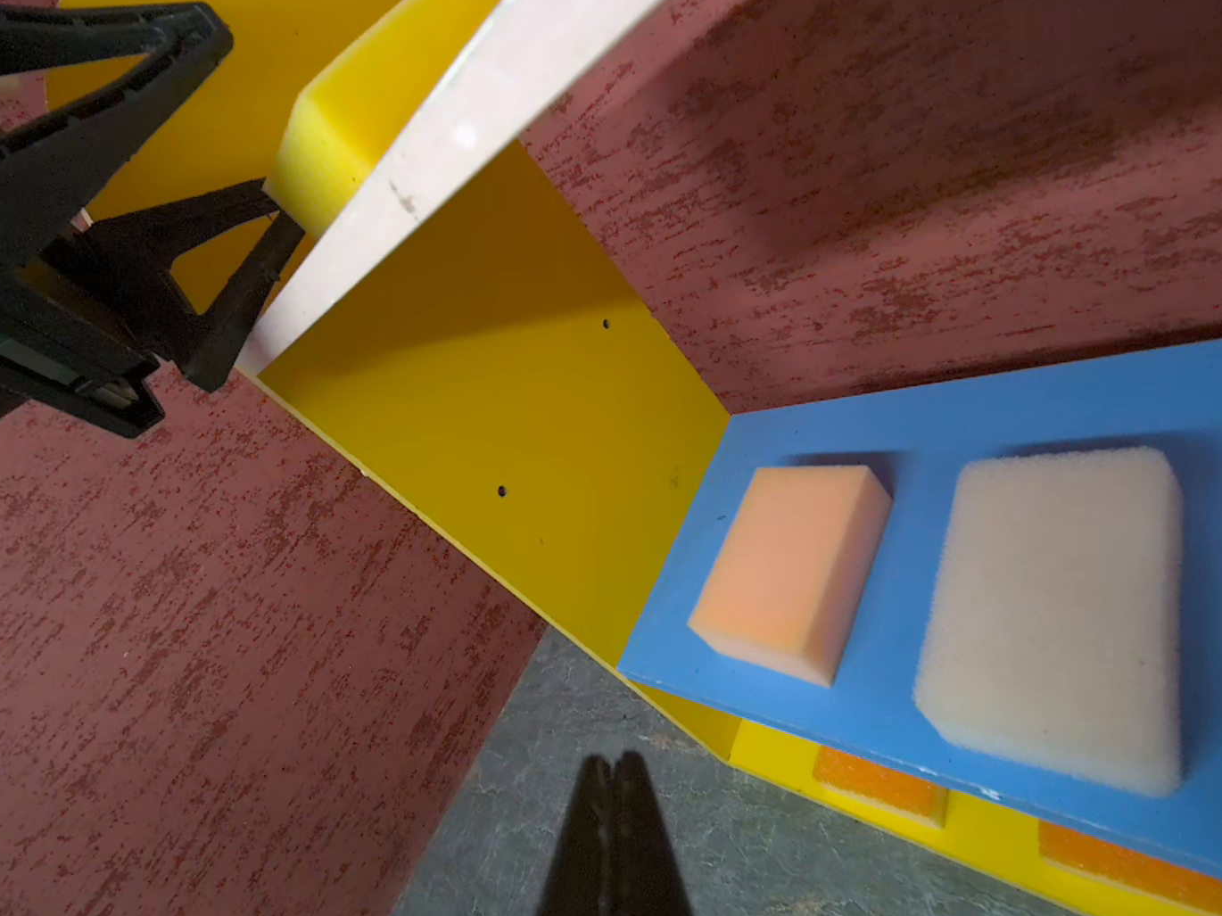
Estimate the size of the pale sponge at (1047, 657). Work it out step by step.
True size: about 11.2 cm
Endpoints: (1047, 768), (1049, 455)
Apparent size = sqrt((1049 - 1047)^2 + (768 - 455)^2) = 313 px
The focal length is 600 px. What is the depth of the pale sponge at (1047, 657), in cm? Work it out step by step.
Distance from the camera = focal length * true size / apparent size = 600 * 11.2 / 313 = 21.5 cm
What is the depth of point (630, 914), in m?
0.064
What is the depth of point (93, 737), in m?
0.512
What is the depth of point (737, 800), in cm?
43.0
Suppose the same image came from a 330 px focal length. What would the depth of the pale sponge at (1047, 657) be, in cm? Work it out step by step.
Distance from the camera = focal length * true size / apparent size = 330 * 11.2 / 313 = 11.8 cm
